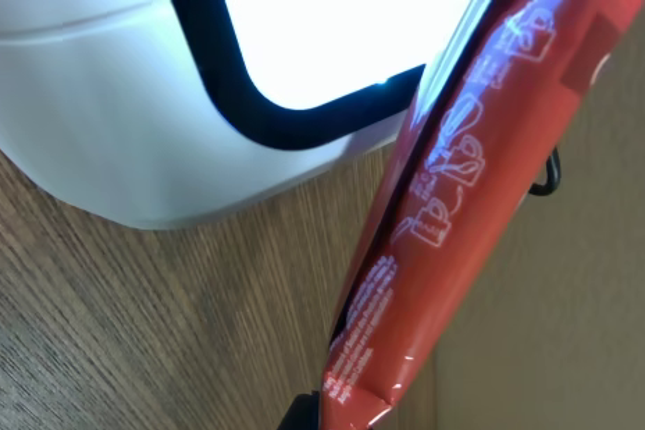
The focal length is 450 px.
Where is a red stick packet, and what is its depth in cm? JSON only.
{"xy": [506, 82], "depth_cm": 5.4}
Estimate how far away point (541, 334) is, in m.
0.25
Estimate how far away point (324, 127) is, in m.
0.08
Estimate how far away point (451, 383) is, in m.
0.35
